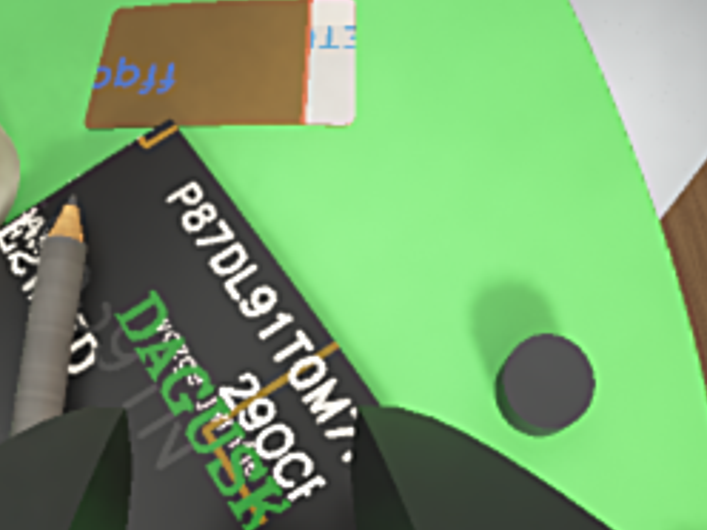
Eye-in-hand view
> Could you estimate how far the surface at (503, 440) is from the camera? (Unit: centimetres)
around 16.7 cm
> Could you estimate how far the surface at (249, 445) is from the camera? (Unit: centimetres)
around 15.6 cm
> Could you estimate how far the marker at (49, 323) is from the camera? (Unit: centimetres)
around 15.6 cm
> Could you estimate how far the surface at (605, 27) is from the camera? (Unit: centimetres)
around 142.8 cm
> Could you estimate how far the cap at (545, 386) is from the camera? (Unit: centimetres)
around 16.1 cm
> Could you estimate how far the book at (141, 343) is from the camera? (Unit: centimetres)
around 16.6 cm
